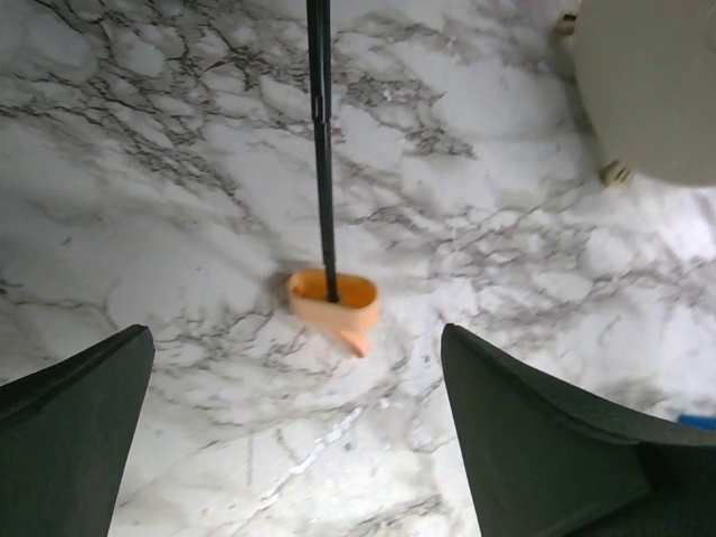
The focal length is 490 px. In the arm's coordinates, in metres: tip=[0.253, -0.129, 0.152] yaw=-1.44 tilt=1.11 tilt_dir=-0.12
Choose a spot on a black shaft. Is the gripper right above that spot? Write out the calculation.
Black shaft: at (322, 60)
Going straight down, the gripper lands at: (192, 347)
Gap right in the image ≈ 0.014 m
Gap up in the image ≈ 0.103 m
Image right, in the arm's axes = (cos(yaw), sin(yaw)) = (cos(-1.44), sin(-1.44)) = (0.130, -0.991)
Image up, in the arm's axes = (-sin(yaw), cos(yaw)) = (0.991, 0.130)
Move = gap right × image right + gap up × image up = 0.014 × (0.130, -0.991) + 0.103 × (0.991, 0.130) = (0.104, 0.000) m
Target = tip + move = (0.253, -0.129) + (0.104, 0.000) = (0.357, -0.129) m
Length of the move = √(0.104² + 0.000²) = 0.104 m
Lined up (within 0.02 m)? 0.104 ≥ 0.02, so no
